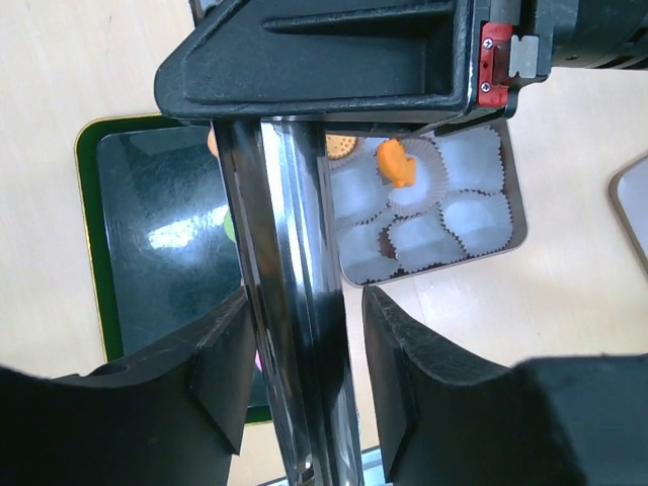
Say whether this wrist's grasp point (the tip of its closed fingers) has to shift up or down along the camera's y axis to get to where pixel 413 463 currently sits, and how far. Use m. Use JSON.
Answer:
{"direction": "down", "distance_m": 0.023}

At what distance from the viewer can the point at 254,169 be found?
0.367ft

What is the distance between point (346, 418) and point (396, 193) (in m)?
0.295

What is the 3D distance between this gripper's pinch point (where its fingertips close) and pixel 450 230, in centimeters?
27.4

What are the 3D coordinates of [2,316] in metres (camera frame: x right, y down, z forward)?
(-0.319, 0.066, 0.385)

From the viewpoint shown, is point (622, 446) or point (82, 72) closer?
point (622, 446)

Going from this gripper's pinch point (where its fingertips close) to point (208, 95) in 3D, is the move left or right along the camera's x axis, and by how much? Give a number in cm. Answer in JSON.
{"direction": "left", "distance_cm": 2.6}

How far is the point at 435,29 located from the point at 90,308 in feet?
1.345

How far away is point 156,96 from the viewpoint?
0.107 metres

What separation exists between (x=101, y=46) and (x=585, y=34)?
418mm

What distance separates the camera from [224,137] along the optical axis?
11.4cm

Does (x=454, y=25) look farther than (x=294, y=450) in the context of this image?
No

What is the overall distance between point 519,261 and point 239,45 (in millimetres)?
403

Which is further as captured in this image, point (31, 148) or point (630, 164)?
point (630, 164)

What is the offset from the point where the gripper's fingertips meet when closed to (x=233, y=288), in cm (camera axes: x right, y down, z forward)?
(-8.9, 2.3, 25.1)

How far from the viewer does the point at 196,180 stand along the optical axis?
0.392m

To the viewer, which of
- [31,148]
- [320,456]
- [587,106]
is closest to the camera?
[320,456]

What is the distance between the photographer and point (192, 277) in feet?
1.305

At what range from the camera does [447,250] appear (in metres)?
0.390

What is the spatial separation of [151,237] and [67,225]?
0.269 ft

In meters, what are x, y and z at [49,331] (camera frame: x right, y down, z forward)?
(-0.277, 0.082, 0.390)

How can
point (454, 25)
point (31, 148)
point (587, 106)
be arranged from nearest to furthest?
point (454, 25) → point (31, 148) → point (587, 106)

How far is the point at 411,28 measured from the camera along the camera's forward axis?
104 mm

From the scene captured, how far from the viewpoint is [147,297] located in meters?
0.396

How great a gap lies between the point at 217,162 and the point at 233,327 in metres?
0.312

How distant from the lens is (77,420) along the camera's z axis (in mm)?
48

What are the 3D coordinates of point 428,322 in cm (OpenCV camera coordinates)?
(10.9, 7.9, 42.3)
